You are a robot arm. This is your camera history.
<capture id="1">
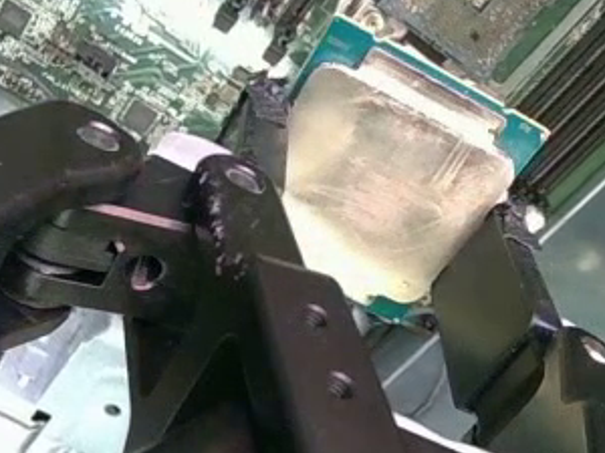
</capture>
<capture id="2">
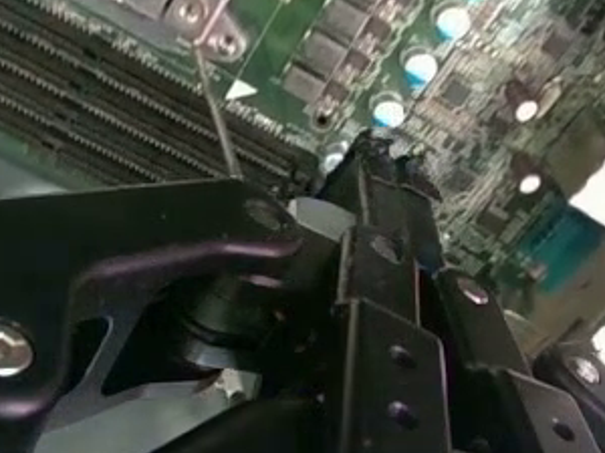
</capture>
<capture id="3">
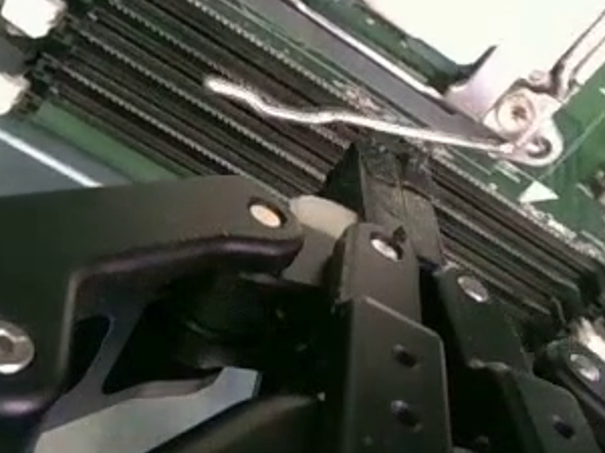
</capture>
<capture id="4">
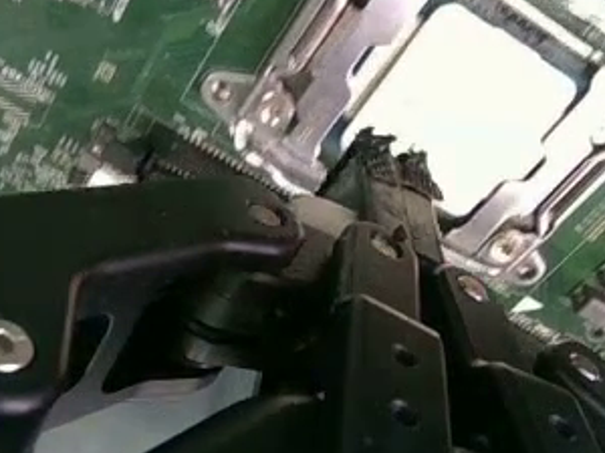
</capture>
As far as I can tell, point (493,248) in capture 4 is 204 mm from the camera.
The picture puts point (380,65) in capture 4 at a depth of 177 mm.
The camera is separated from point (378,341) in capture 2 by 92 mm.
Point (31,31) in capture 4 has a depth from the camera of 187 mm.
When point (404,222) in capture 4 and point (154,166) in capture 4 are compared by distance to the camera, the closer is point (404,222) in capture 4.
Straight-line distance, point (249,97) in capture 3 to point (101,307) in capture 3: 95 mm.
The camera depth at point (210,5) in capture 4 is 180 mm.
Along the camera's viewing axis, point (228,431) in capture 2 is 79 mm out.
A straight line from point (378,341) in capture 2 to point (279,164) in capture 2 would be 136 mm long.
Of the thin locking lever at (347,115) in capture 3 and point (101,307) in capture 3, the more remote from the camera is the thin locking lever at (347,115) in capture 3.
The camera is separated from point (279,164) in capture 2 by 224 mm.
